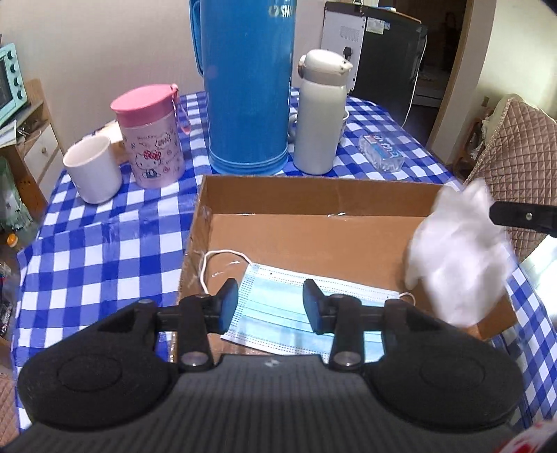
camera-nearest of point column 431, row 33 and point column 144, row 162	point column 144, row 162
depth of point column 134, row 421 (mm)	35
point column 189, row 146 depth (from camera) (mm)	444
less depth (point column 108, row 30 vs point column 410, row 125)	point column 108, row 30
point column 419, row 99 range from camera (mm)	2763
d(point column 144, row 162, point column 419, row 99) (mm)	3582
